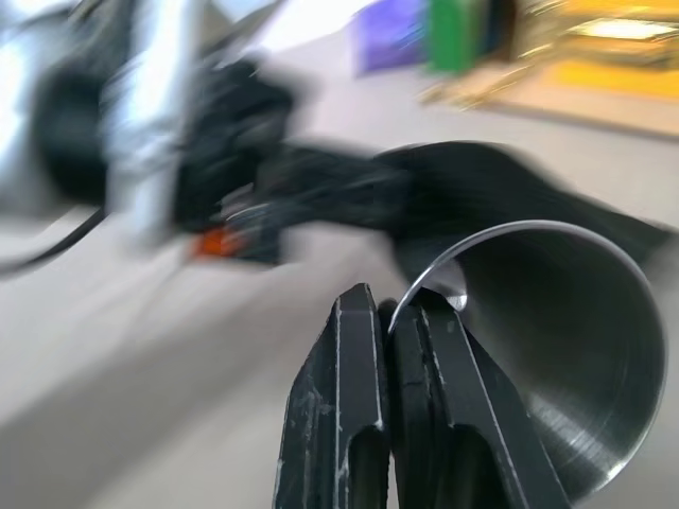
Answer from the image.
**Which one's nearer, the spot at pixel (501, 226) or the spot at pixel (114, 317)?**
spot at pixel (501, 226)

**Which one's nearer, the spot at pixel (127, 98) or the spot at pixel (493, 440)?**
spot at pixel (493, 440)

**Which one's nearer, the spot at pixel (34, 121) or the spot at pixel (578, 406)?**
spot at pixel (578, 406)

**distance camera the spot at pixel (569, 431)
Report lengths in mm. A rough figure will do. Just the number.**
96

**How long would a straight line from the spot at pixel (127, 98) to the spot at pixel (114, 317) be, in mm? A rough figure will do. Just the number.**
177

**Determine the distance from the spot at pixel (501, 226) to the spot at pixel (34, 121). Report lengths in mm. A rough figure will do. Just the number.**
134

